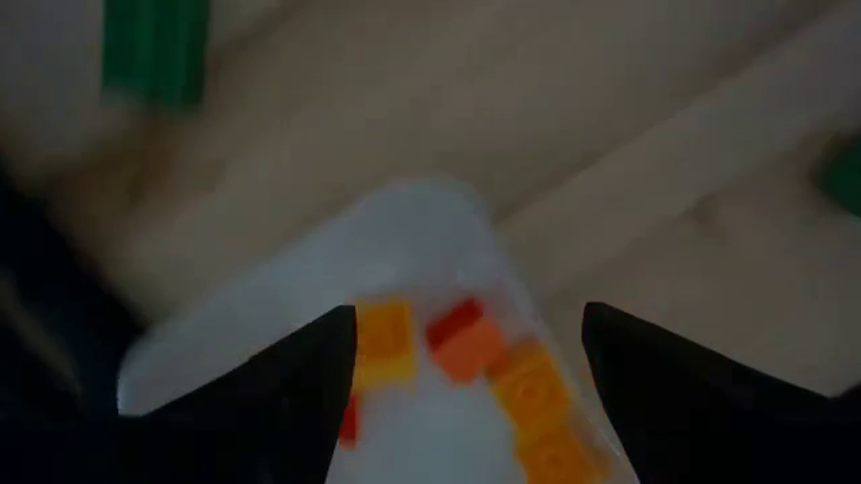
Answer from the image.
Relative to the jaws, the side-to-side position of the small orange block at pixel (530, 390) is 3.3 cm right.
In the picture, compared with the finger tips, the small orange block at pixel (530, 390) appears lower.
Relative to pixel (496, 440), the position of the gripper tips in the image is higher.
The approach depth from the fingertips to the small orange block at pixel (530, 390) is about 6.3 cm.
